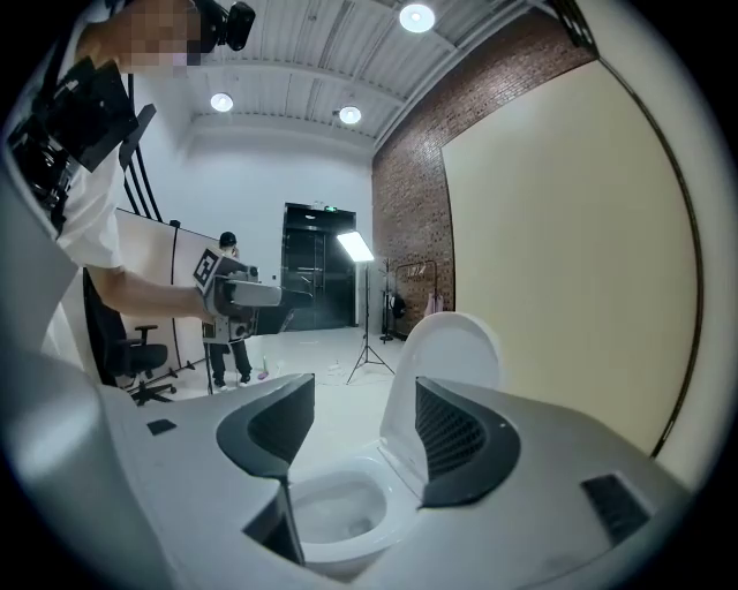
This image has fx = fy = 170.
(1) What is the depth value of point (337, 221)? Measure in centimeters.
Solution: Point (337, 221) sits about 436.3 centimeters away.
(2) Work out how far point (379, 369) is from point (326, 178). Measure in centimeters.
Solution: Straight line: 470.9 centimeters.
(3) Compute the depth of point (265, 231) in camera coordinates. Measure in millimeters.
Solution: The camera is 3615 millimeters from point (265, 231).
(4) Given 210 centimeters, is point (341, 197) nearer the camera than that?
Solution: no
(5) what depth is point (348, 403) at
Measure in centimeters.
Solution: Approximately 138.7 centimeters.
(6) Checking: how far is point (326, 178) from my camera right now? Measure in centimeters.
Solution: 412.9 centimeters from the camera.
